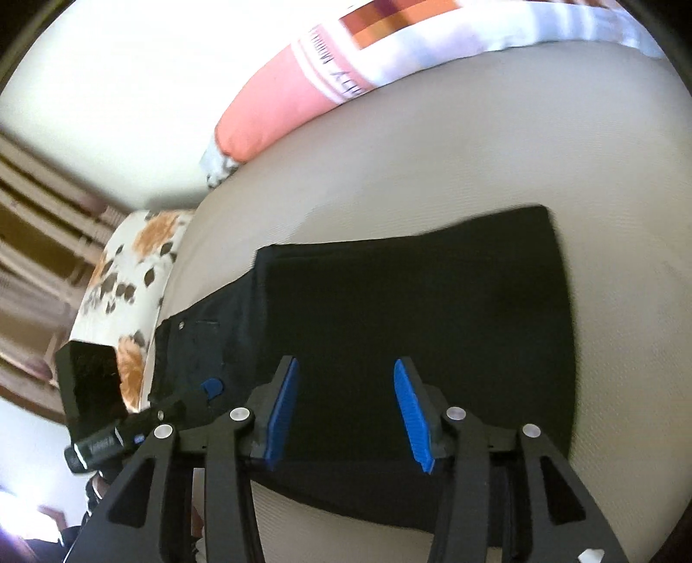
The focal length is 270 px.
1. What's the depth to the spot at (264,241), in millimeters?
335 millimeters.
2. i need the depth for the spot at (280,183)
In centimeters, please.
38.4 centimeters.
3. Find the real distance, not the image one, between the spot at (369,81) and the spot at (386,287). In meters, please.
0.358 meters.
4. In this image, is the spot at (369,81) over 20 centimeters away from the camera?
Yes.
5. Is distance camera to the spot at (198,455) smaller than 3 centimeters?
No.
